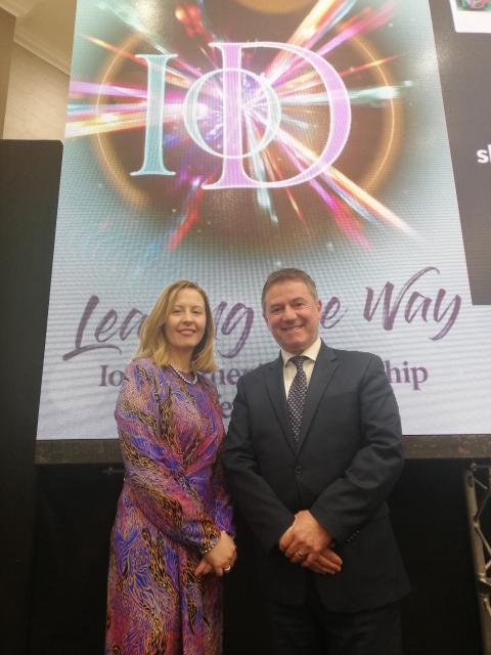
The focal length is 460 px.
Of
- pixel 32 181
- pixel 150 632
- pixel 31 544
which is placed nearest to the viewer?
pixel 150 632

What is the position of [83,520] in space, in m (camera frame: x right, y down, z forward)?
(-0.72, 0.86, 2.06)

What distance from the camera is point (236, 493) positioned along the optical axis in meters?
1.41

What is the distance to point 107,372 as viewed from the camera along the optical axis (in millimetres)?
1989

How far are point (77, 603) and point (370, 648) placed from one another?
4.34 feet

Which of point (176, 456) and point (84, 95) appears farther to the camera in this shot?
point (84, 95)

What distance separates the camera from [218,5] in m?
2.51

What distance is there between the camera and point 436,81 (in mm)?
2379

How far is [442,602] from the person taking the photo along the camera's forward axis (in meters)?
2.00

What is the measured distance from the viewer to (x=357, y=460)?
4.39 ft

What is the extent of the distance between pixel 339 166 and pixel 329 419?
1.38 m

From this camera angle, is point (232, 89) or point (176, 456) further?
point (232, 89)

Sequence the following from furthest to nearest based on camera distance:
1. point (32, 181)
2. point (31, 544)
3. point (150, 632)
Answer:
point (32, 181)
point (31, 544)
point (150, 632)

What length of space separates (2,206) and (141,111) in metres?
0.84

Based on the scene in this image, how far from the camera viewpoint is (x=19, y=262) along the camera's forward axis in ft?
7.22

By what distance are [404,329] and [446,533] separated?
3.06 ft

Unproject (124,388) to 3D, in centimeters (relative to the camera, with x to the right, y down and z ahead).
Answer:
(-38, 19, 145)

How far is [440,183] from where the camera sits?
7.26ft

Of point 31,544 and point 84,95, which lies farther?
point 84,95

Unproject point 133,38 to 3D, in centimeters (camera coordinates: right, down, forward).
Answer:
(-60, -154, 246)

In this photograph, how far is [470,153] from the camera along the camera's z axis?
7.43 ft

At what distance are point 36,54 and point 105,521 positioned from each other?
10.8 ft

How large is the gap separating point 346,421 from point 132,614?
2.69 ft
